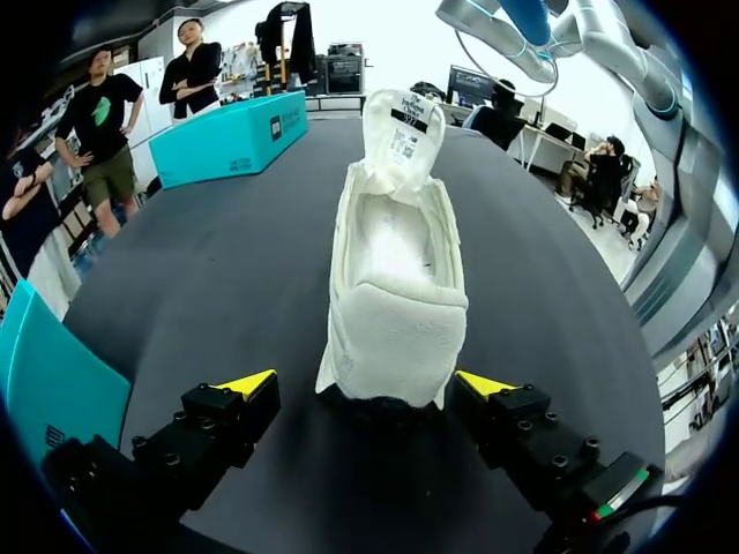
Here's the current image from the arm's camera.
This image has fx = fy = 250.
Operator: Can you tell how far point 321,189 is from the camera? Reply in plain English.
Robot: Relative to the camera, point 321,189 sits at a depth of 35.7 cm.
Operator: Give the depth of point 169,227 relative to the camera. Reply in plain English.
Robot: Measured from the camera, point 169,227 is 29.8 cm away.
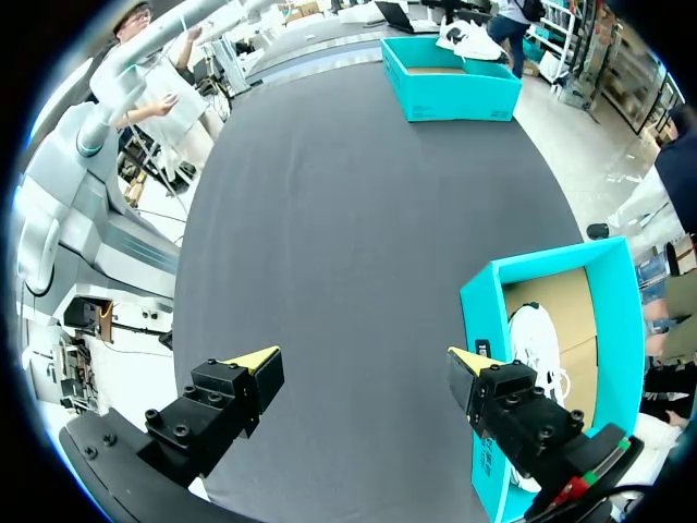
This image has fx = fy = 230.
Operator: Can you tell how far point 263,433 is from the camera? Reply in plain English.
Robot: Relative to the camera, point 263,433 sits at a depth of 31.8 cm.
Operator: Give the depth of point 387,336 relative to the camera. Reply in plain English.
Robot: Measured from the camera, point 387,336 is 34.5 cm away.
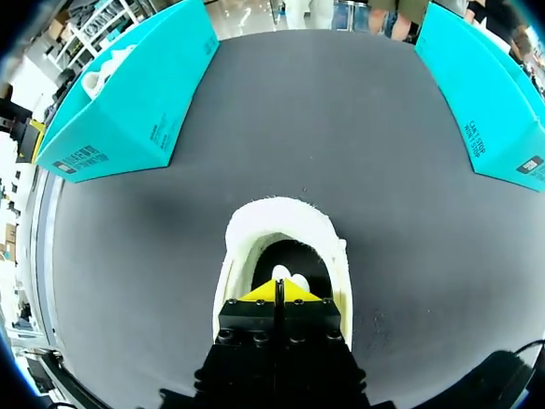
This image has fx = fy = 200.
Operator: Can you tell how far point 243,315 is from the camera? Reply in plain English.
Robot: Relative to the camera, point 243,315 sits at a depth of 7.2 cm.
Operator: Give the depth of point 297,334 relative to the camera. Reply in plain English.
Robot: Measured from the camera, point 297,334 is 6.6 cm away.
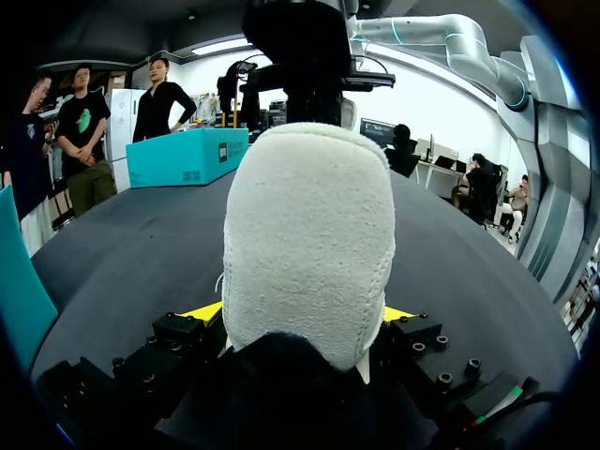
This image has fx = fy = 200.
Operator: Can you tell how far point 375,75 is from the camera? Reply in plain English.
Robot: Relative to the camera, point 375,75 sits at a depth of 11.4 cm.
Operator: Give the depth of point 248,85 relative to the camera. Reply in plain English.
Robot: Measured from the camera, point 248,85 is 14.1 cm away.
